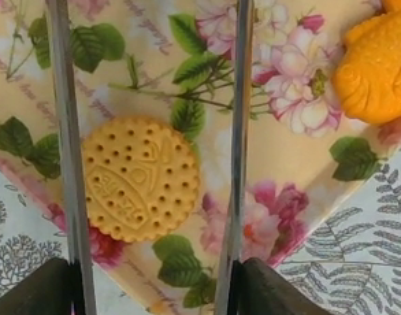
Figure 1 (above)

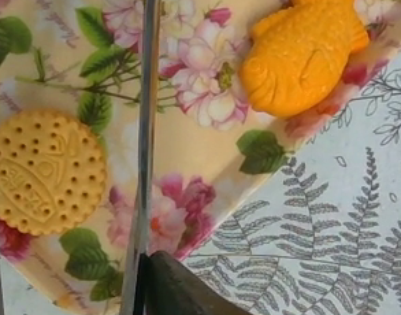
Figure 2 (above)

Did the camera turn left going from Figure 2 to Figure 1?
Yes.
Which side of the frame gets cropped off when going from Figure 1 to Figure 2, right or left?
Left.
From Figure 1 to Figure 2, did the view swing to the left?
No.
